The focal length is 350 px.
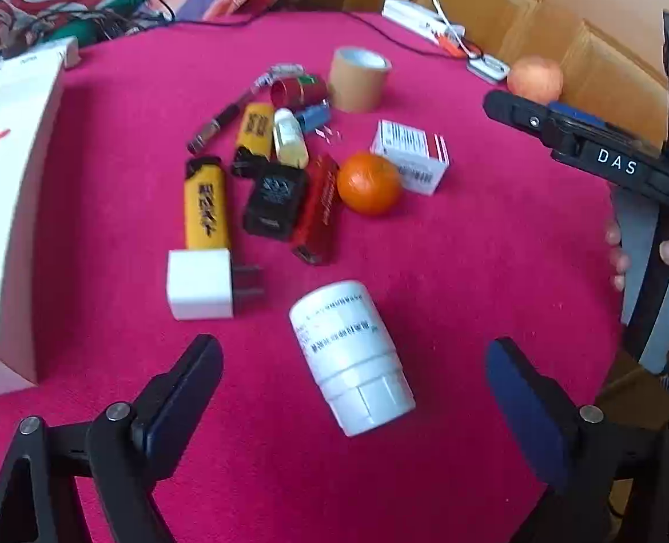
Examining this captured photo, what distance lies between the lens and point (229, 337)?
0.159 meters

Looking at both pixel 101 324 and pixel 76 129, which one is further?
pixel 76 129

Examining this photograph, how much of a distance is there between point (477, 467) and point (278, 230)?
0.162 metres

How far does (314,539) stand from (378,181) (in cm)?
18.9

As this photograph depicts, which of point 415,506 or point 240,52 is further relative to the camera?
point 240,52

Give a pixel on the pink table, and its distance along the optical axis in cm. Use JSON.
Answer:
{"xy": [472, 275], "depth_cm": 21.3}

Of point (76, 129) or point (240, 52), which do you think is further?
point (240, 52)

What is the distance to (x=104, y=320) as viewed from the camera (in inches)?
5.72

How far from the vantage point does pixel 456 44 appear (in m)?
0.472

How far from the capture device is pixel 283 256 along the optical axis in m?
0.191

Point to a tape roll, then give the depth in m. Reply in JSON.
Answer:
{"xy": [359, 78], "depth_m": 0.263}

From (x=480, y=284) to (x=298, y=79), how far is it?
21.0 centimetres

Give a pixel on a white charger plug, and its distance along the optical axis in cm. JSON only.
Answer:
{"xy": [202, 284], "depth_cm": 14.4}

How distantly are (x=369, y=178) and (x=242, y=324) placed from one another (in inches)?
4.26

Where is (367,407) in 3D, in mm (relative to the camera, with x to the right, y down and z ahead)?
(12, 52, 126)

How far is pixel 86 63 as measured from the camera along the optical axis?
0.888 ft

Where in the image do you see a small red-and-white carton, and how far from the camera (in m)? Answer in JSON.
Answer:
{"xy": [412, 155], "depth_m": 0.219}

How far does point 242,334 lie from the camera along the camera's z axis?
16.1 centimetres

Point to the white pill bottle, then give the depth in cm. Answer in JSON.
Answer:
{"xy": [352, 358], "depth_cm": 13.1}

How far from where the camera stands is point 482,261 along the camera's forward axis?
22.2cm

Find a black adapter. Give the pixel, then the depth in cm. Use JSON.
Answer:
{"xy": [275, 204], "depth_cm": 18.8}

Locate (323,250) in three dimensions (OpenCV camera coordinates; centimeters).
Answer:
(-0.6, -1.2, 19.3)

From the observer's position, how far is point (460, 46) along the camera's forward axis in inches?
18.65
